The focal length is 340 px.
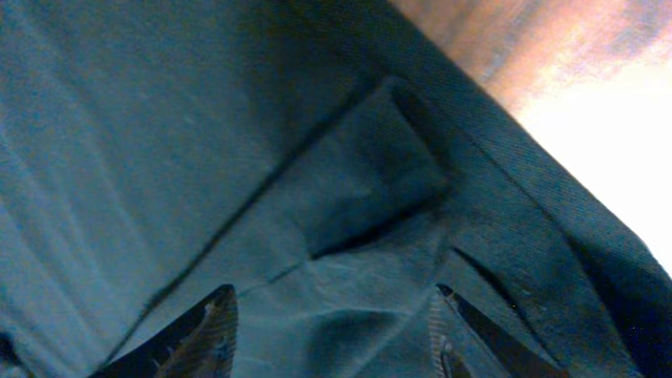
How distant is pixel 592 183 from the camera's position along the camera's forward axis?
97 millimetres

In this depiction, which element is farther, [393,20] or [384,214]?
[384,214]

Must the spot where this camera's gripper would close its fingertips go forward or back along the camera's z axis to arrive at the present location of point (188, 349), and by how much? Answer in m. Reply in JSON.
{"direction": "back", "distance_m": 0.032}

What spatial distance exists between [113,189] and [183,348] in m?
0.148

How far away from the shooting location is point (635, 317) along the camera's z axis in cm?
10.8

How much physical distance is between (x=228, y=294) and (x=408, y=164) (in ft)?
0.224

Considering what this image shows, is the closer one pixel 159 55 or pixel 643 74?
pixel 643 74

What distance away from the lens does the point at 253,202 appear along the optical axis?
14.6 cm

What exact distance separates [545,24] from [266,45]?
82 mm

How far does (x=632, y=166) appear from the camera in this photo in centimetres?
9.2

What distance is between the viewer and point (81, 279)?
0.235m

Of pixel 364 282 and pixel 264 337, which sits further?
pixel 264 337

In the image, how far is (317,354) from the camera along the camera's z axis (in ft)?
0.577

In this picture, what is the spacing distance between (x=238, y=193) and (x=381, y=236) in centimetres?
6.4

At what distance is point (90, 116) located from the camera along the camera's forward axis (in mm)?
162

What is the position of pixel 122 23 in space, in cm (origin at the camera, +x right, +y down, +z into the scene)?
(-8.3, -6.5, 13.3)

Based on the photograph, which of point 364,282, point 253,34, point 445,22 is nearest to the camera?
point 445,22

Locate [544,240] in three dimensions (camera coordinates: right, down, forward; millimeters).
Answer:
(67, 17, 108)

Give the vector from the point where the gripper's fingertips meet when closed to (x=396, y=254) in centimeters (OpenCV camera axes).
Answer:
(2.4, -1.0, 3.3)

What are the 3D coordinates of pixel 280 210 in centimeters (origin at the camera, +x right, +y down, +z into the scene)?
(-2.1, 0.9, 14.0)

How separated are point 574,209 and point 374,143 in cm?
6.4

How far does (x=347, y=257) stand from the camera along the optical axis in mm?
137

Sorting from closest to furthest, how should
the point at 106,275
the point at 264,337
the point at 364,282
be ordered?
the point at 364,282
the point at 264,337
the point at 106,275

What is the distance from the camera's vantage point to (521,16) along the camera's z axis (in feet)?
0.285

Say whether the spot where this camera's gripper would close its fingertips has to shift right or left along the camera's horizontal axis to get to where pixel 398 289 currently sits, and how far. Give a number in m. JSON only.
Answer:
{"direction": "right", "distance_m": 0.026}

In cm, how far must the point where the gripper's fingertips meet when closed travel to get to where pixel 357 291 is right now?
5.0

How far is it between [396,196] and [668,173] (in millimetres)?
73
